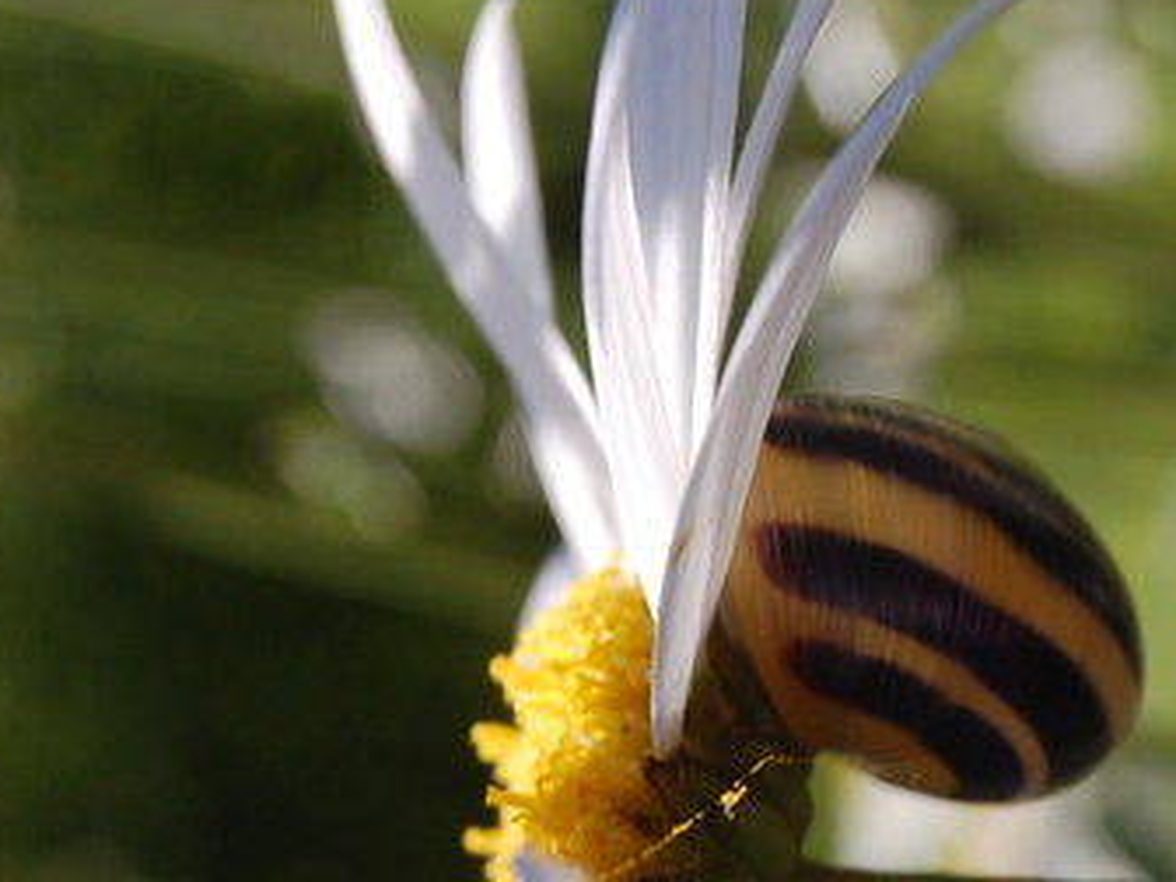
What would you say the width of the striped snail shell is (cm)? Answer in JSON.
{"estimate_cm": 1.3}

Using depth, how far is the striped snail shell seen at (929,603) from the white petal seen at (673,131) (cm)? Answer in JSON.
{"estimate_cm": 1.6}

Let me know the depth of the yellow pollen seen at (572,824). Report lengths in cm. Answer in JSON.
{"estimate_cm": 14.7}

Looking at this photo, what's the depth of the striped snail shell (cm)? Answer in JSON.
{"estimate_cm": 13.7}

